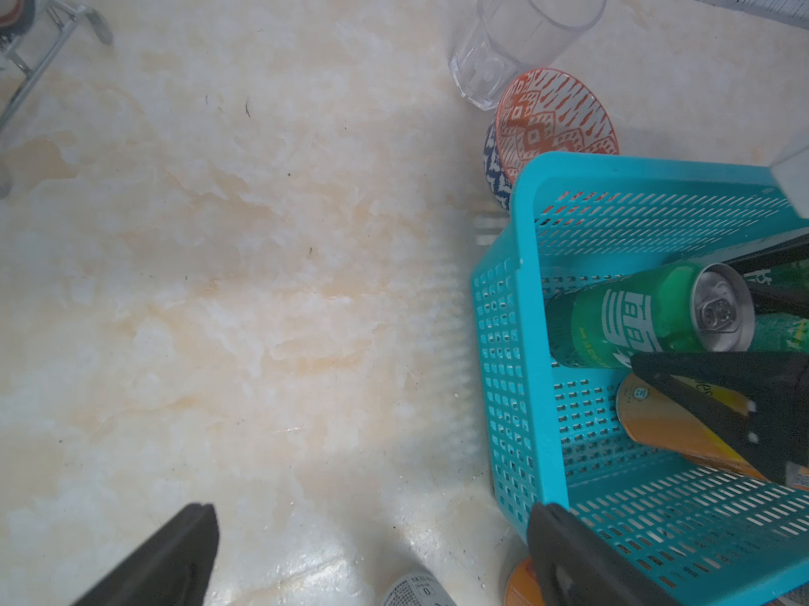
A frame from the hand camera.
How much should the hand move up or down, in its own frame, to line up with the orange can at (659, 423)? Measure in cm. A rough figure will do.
11 centimetres down
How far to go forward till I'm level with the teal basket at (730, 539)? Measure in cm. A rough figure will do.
9 centimetres
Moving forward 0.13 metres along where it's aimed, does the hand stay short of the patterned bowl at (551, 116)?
yes
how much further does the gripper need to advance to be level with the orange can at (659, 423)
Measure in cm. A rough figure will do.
15 centimetres
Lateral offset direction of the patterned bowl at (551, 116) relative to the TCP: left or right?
right
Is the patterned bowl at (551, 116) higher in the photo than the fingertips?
yes
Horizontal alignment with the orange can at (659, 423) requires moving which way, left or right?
right
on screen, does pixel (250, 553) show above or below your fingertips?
below
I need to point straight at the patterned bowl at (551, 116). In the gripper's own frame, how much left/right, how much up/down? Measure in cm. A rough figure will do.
15 centimetres to the right, 10 centimetres up
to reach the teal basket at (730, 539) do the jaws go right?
yes
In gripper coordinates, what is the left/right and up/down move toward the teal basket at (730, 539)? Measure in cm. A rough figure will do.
27 centimetres to the right, 16 centimetres down
